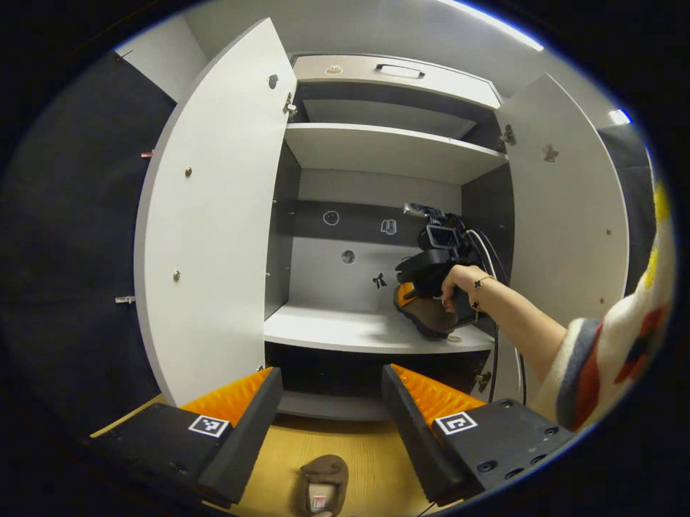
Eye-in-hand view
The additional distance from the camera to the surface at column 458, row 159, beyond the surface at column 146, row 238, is 319 millimetres.
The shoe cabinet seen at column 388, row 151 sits 466 millimetres from the camera.
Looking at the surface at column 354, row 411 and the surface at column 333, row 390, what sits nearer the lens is the surface at column 354, row 411.
